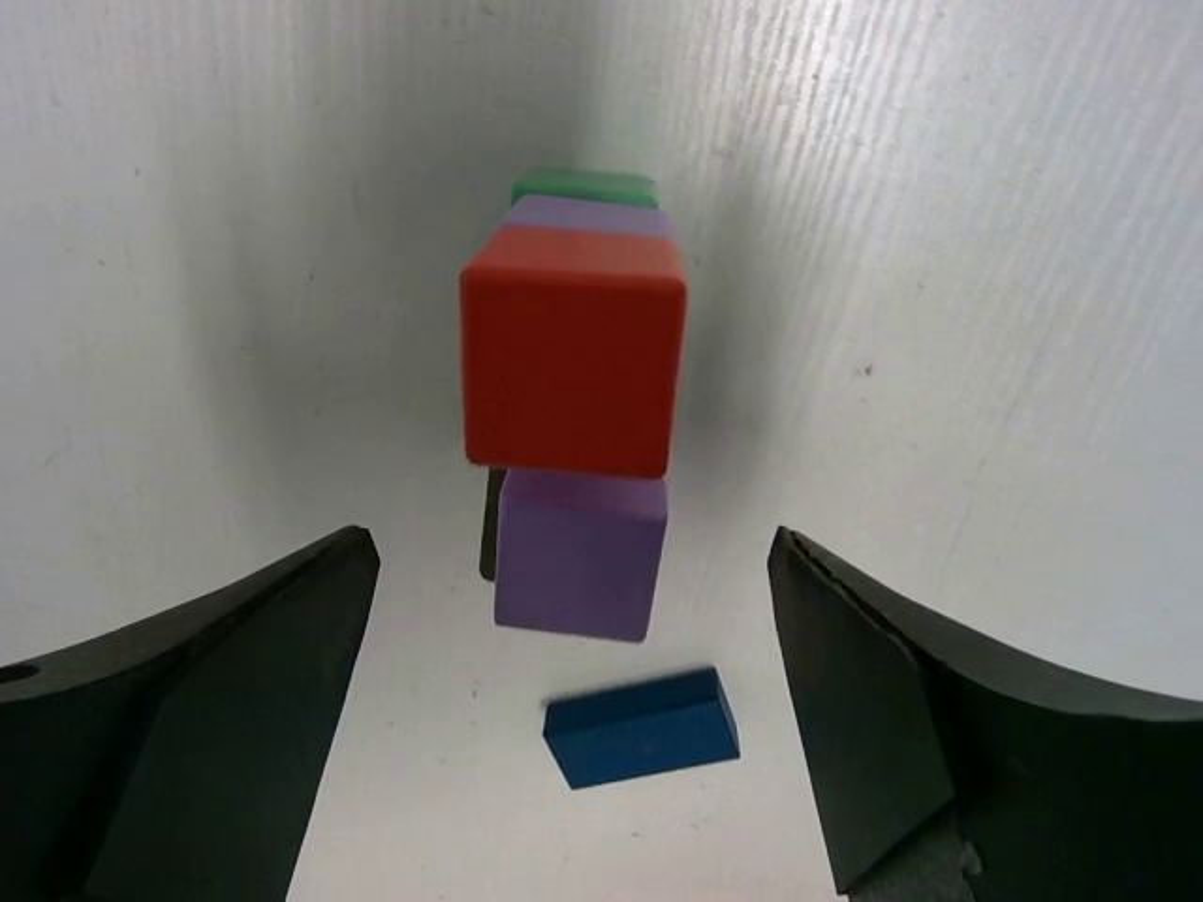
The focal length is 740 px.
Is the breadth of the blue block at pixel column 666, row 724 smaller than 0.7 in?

No

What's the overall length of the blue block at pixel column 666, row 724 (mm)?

62 mm or so.

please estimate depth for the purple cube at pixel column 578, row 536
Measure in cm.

13.3 cm from the camera.

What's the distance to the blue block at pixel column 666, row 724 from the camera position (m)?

It's roughly 0.237 m from the lens.

